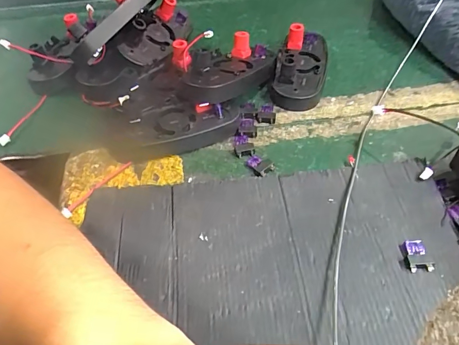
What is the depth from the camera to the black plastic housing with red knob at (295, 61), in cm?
37.3
